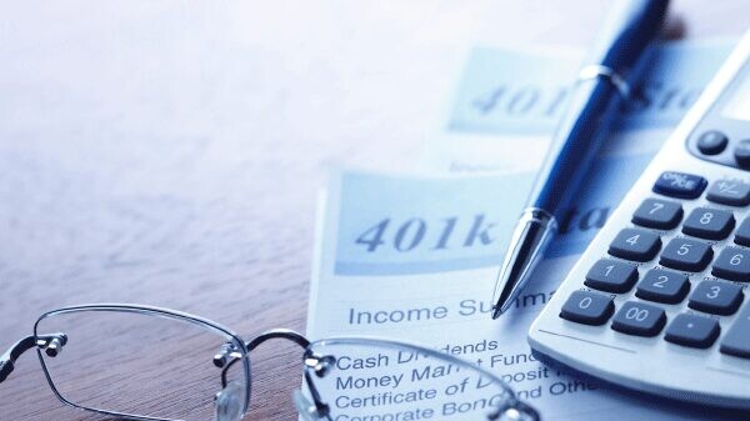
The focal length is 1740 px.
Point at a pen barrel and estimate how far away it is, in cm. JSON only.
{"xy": [575, 145], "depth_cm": 46.0}
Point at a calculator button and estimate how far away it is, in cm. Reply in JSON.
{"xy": [588, 307], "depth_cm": 39.5}
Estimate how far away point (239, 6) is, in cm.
58.3
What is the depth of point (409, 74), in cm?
52.9
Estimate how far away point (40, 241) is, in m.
0.48
